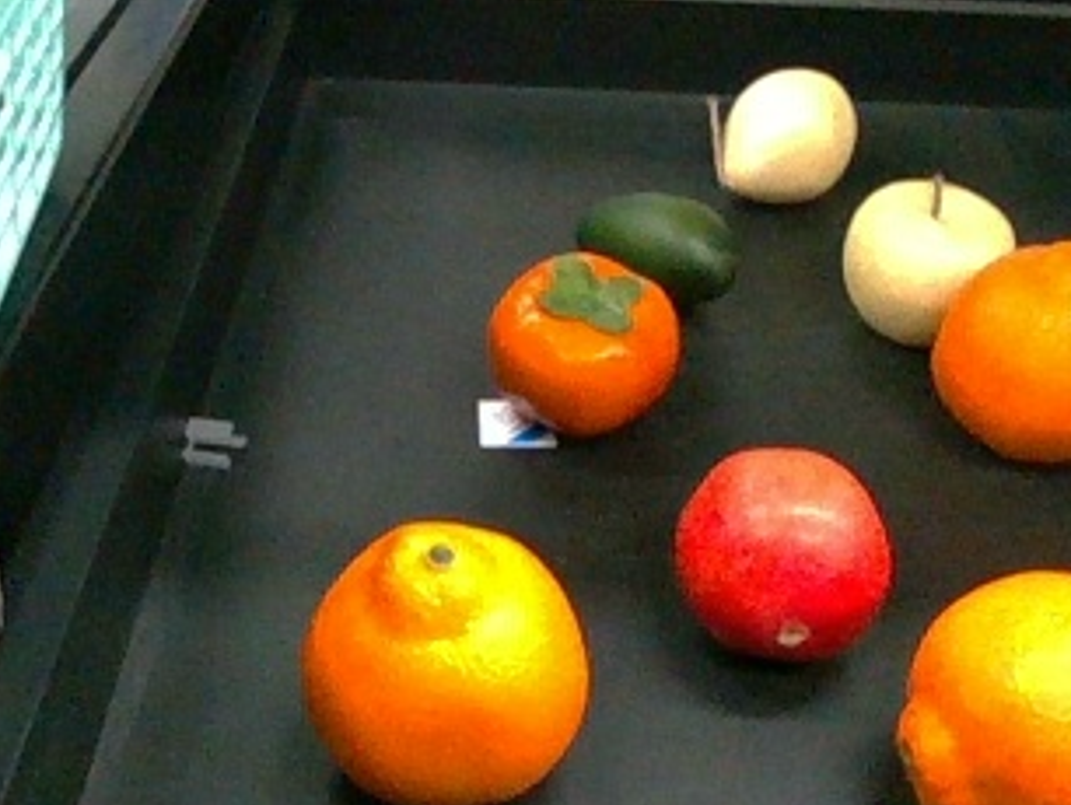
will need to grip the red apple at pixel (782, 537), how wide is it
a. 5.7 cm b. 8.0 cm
b

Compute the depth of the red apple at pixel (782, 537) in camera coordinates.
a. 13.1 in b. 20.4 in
b

